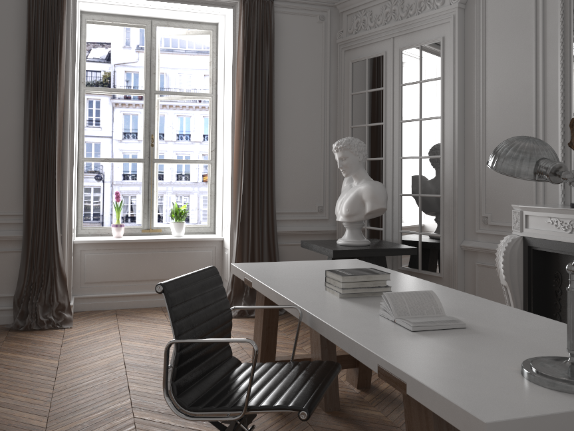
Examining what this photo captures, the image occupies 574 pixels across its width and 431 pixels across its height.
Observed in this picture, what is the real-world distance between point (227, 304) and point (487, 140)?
2.95 m

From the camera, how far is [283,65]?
5.94 meters

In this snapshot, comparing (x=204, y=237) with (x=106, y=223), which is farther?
(x=106, y=223)

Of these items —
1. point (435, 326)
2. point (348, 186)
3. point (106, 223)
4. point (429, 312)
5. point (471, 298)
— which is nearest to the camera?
point (435, 326)

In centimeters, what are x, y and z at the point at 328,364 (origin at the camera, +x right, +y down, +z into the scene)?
(17, 60, 243)

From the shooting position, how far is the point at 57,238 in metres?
5.29

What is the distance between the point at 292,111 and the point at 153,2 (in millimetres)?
1757

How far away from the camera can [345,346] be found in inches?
84.3

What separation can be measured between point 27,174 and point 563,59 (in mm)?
4397

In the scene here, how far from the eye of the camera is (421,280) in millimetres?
3292

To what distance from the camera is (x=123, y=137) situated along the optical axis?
889cm

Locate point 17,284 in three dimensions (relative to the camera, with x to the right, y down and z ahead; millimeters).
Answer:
(-2371, 605, 5221)

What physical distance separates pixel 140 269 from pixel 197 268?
22.8 inches

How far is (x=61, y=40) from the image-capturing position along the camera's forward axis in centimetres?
517

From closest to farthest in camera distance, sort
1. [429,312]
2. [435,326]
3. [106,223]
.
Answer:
1. [435,326]
2. [429,312]
3. [106,223]

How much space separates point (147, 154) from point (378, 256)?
2.70 metres

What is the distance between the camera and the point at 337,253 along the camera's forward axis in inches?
184

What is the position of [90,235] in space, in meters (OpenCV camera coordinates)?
(-2.04, 0.20, 6.10)

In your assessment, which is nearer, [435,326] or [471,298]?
[435,326]

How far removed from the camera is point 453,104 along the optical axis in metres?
4.80

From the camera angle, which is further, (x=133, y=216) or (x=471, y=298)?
(x=133, y=216)

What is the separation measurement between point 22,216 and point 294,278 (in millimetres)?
3114

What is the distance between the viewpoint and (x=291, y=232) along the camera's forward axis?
6.03 m
